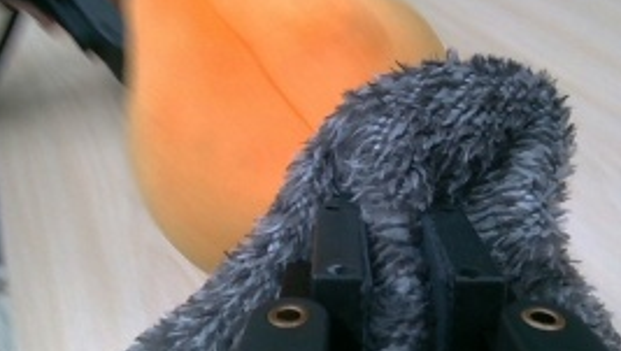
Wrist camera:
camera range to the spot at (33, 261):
0.248 m
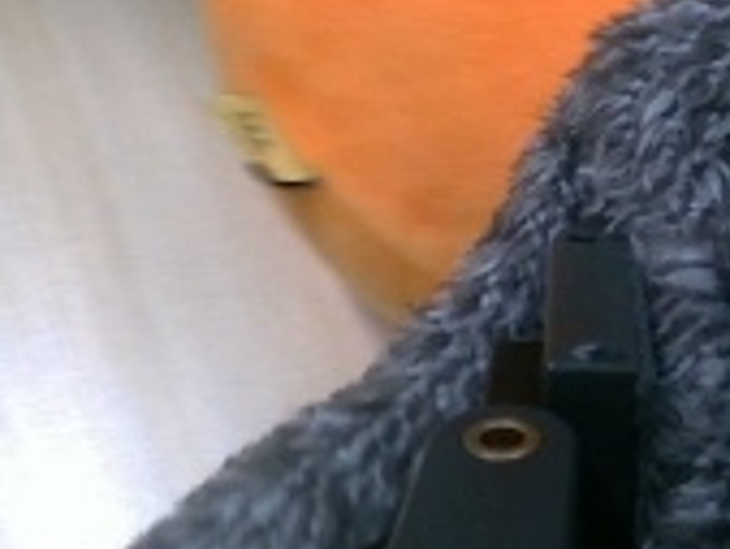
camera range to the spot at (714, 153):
0.085 m
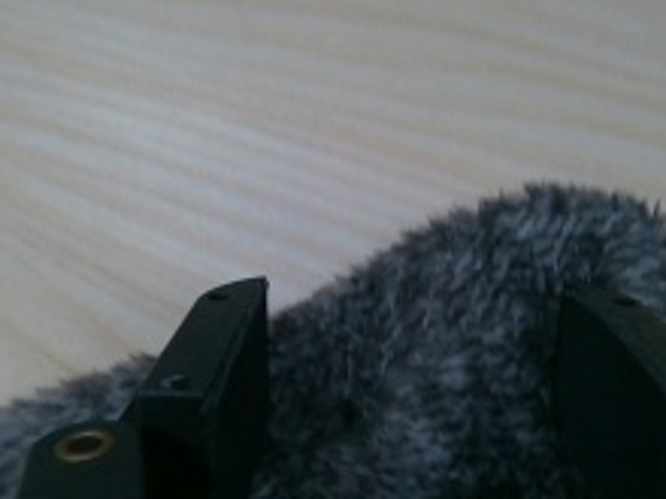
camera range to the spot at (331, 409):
0.104 m
